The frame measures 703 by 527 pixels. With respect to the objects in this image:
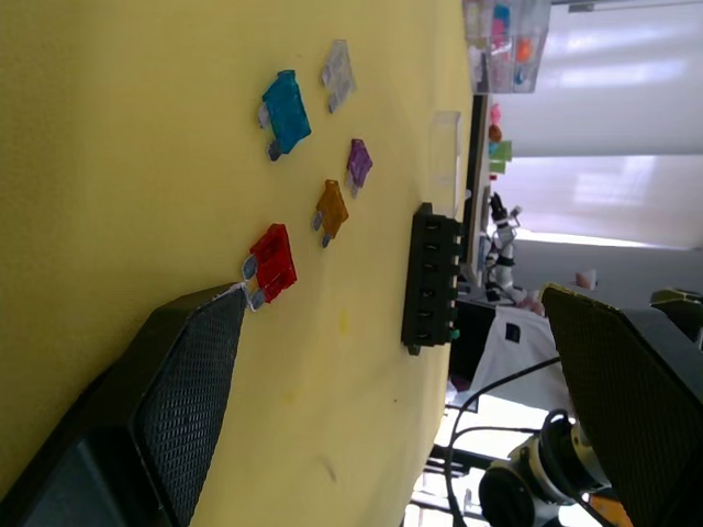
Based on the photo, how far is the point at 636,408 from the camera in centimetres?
6.7

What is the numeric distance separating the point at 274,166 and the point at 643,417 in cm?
10.0

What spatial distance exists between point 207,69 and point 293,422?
0.111 m

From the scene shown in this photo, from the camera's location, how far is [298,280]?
14.0 cm

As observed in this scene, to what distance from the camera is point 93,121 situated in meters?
0.067

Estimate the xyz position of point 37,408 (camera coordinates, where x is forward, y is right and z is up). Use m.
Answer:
(0.061, -0.045, -0.022)

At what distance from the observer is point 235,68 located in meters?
0.100

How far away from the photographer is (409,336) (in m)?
0.302

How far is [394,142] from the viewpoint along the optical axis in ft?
0.792

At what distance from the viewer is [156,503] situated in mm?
61

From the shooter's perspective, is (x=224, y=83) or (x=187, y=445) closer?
(x=187, y=445)

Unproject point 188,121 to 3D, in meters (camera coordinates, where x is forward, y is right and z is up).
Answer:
(0.087, -0.033, 0.027)

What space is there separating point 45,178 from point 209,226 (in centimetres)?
3.7

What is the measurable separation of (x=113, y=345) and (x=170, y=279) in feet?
0.058

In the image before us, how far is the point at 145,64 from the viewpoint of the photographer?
76mm

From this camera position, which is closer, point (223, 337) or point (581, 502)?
point (223, 337)

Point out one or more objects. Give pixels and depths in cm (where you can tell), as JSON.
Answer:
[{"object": "clear cover", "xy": [446, 154]}, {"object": "black fuse box", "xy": [434, 281], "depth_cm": 30.1}]

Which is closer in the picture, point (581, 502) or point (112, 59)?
point (112, 59)
